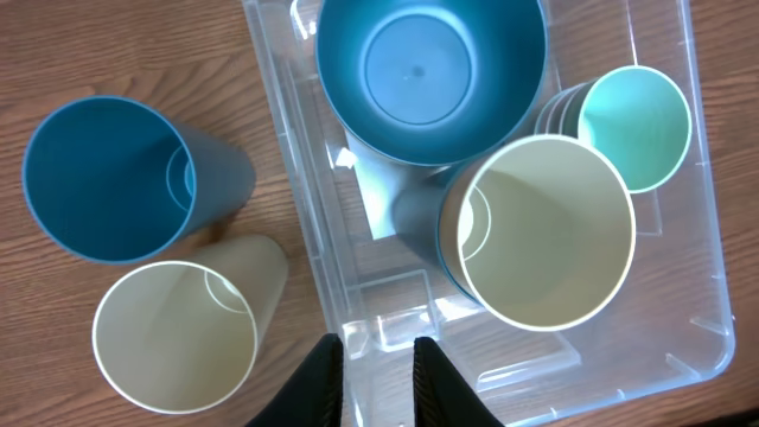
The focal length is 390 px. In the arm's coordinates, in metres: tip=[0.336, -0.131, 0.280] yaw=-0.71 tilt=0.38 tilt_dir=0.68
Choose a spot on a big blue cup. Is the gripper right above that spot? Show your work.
Big blue cup: at (133, 179)
Where the gripper would land: (359, 224)
Error right in the picture ≈ -0.176 m
Error up in the picture ≈ 0.042 m
Picture right, in the arm's axes = (cos(yaw), sin(yaw)) = (cos(-0.71), sin(-0.71)) = (0.758, -0.652)
Picture up, in the arm's axes = (-sin(yaw), cos(yaw)) = (0.652, 0.758)
Move = error right * picture right + error up * picture up = -0.176 * (0.758, -0.652) + 0.042 * (0.652, 0.758) = (-0.106, 0.147) m
New position = tip + move = (0.336, -0.131) + (-0.106, 0.147) = (0.230, 0.016) m
Distance to move = sqrt((-0.106)^2 + 0.147^2) = 0.181 m
Lined up (within 0.02 m)? 0.181 >= 0.02, so no
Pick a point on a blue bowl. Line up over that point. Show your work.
Blue bowl: at (431, 65)
Where the gripper would land: (359, 224)
Error right in the picture ≈ 0.062 m
Error up in the picture ≈ 0.144 m
Picture right, in the arm's axes = (cos(yaw), sin(yaw)) = (cos(-0.71), sin(-0.71)) = (0.758, -0.652)
Picture up, in the arm's axes = (-sin(yaw), cos(yaw)) = (0.652, 0.758)
Move = error right * picture right + error up * picture up = 0.062 * (0.758, -0.652) + 0.144 * (0.652, 0.758) = (0.141, 0.069) m
New position = tip + move = (0.336, -0.131) + (0.141, 0.069) = (0.477, -0.062) m
Distance to move = sqrt(0.141^2 + 0.069^2) = 0.157 m
Lined up before the move (within 0.02 m)? 0.157 >= 0.02, so no
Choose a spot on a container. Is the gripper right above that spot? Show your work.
Container: at (652, 348)
Where the gripper would land: (359, 224)
Error right in the picture ≈ 0.236 m
Error up in the picture ≈ -0.090 m
Picture right, in the arm's axes = (cos(yaw), sin(yaw)) = (cos(-0.71), sin(-0.71)) = (0.758, -0.652)
Picture up, in the arm's axes = (-sin(yaw), cos(yaw)) = (0.652, 0.758)
Move = error right * picture right + error up * picture up = 0.236 * (0.758, -0.652) + (-0.090) * (0.652, 0.758) = (0.120, -0.222) m
New position = tip + move = (0.336, -0.131) + (0.120, -0.222) = (0.456, -0.353) m
Distance to move = sqrt(0.120^2 + (-0.222)^2) = 0.252 m
Lined up (within 0.02 m)? 0.252 >= 0.02, so no
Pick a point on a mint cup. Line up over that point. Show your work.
Mint cup: at (633, 122)
Where the gripper would land: (359, 224)
Error right in the picture ≈ 0.190 m
Error up in the picture ≈ 0.086 m
Picture right, in the arm's axes = (cos(yaw), sin(yaw)) = (cos(-0.71), sin(-0.71)) = (0.758, -0.652)
Picture up, in the arm's axes = (-sin(yaw), cos(yaw)) = (0.652, 0.758)
Move = error right * picture right + error up * picture up = 0.190 * (0.758, -0.652) + 0.086 * (0.652, 0.758) = (0.200, -0.059) m
New position = tip + move = (0.336, -0.131) + (0.200, -0.059) = (0.536, -0.190) m
Distance to move = sqrt(0.200^2 + (-0.059)^2) = 0.209 m
Lined up before the move (within 0.02 m)? 0.209 >= 0.02, so no
